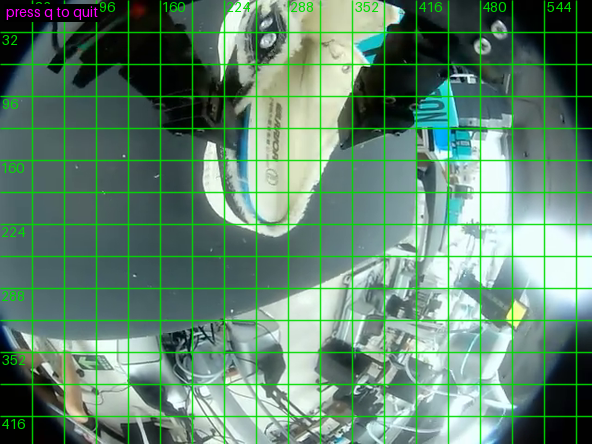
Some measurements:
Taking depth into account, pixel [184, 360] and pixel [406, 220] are 97.3 cm apart.
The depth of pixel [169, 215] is 12.8 cm.
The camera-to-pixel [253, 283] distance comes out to 18.2 cm.
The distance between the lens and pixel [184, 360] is 58.5 cm.
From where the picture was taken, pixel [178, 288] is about 13.7 cm away.
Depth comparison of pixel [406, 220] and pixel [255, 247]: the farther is pixel [406, 220].
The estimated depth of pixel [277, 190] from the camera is 12.9 cm.
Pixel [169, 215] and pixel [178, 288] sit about 6.1 cm from each other.
